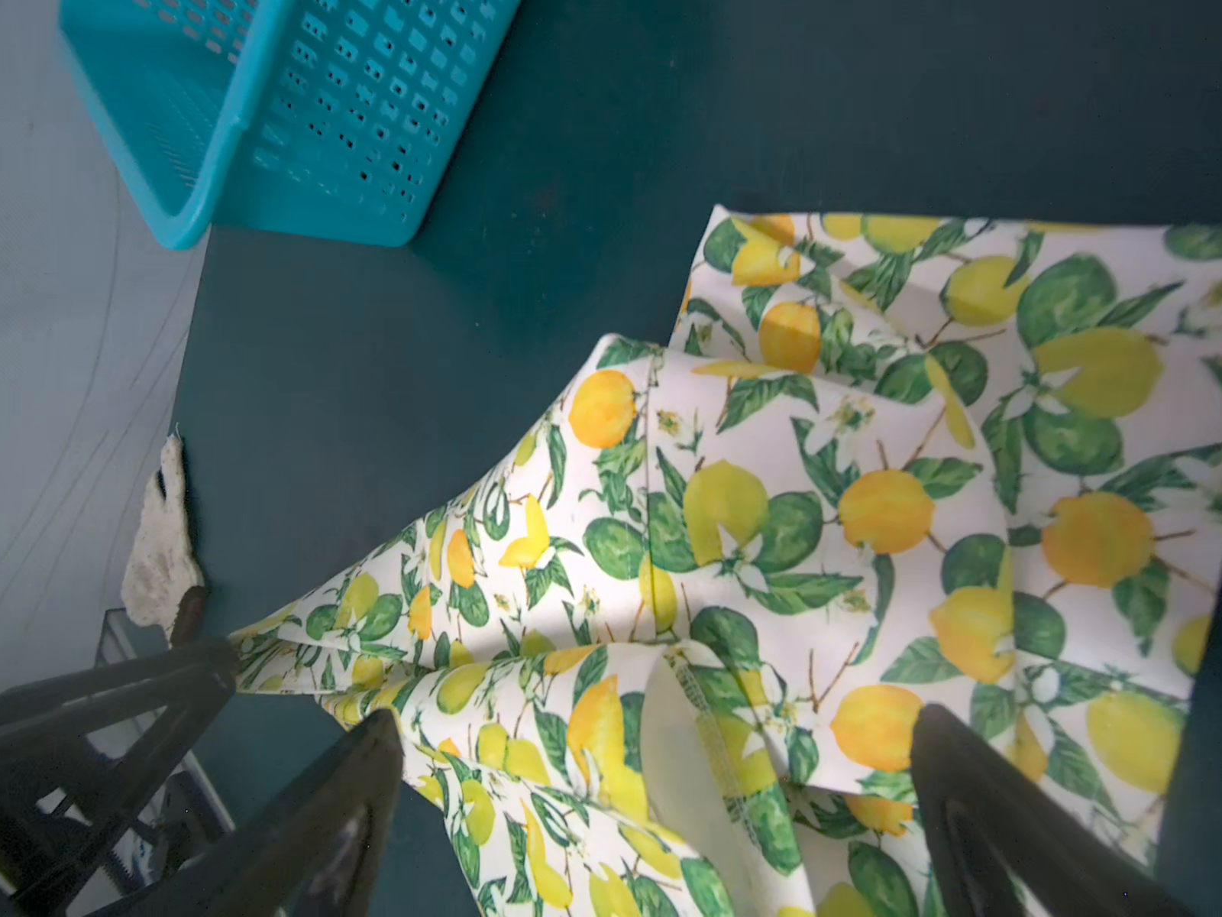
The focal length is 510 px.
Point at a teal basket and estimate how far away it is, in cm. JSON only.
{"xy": [279, 116], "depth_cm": 21.5}
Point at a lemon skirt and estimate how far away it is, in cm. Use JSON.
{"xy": [849, 510], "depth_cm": 14.0}
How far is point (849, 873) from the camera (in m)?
0.153
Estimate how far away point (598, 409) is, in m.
0.163
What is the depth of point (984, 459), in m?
0.139
